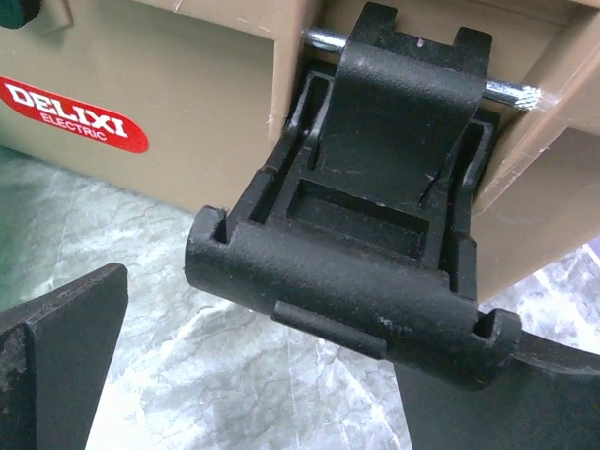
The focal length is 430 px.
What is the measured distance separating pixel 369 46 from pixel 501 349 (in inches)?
2.42

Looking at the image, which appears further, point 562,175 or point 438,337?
point 562,175

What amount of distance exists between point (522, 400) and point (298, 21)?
7.8 cm

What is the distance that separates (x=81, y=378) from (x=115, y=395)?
0.09 m

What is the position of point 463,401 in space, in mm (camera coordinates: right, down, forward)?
(33, 36, 89)

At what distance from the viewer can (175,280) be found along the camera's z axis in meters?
0.22

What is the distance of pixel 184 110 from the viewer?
0.507 ft

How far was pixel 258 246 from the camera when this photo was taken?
0.217 ft

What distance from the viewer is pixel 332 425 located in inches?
7.66

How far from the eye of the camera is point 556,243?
151 mm

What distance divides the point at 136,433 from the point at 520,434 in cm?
16.5

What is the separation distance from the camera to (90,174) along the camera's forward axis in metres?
0.23

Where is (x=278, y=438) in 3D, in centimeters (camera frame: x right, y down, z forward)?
(-1.0, 9.4, 18.9)

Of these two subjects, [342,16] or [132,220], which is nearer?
[342,16]

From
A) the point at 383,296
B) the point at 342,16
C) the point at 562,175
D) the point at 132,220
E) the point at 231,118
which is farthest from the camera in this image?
the point at 132,220

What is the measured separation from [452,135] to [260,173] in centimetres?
4.2

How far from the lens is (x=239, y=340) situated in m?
0.21

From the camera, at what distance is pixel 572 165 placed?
11.9 cm

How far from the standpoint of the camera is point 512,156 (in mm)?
96

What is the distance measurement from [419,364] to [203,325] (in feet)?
0.52

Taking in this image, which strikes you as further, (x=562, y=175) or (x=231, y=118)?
(x=231, y=118)

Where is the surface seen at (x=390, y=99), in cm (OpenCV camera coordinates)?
(1.9, -2.7, 9.2)

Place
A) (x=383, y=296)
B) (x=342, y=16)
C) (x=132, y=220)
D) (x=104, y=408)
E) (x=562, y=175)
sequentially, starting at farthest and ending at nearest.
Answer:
(x=132, y=220), (x=104, y=408), (x=562, y=175), (x=342, y=16), (x=383, y=296)
